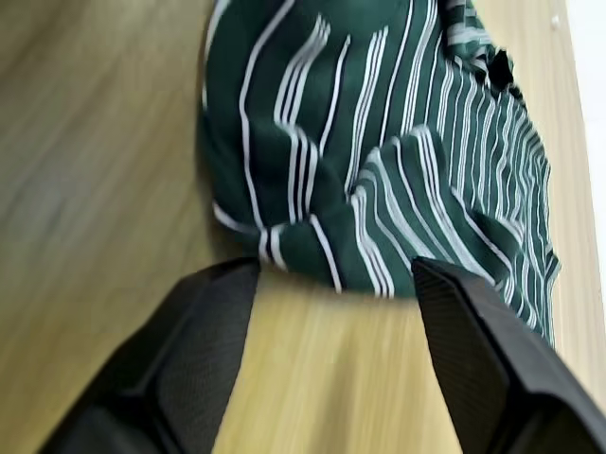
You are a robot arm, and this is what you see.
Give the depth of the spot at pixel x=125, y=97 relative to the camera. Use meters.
0.093 m
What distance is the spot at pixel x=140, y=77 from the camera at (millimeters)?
96 mm
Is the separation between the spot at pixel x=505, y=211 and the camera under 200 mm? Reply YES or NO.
NO
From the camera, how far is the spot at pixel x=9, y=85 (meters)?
0.075 m
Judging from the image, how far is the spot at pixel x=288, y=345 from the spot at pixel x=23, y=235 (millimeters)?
94 mm
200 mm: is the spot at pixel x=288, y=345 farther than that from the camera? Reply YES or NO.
NO
